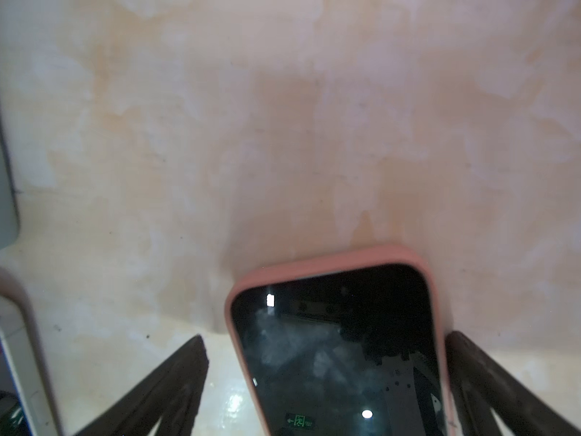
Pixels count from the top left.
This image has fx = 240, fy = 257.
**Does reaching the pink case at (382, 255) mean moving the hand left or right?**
Looks like right.

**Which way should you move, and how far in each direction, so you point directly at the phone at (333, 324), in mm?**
Needs 4 millimeters to the right and 12 millimeters up to point at the phone at (333, 324).

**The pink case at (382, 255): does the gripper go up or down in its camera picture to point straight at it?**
Shift up, then it points at the pink case at (382, 255).

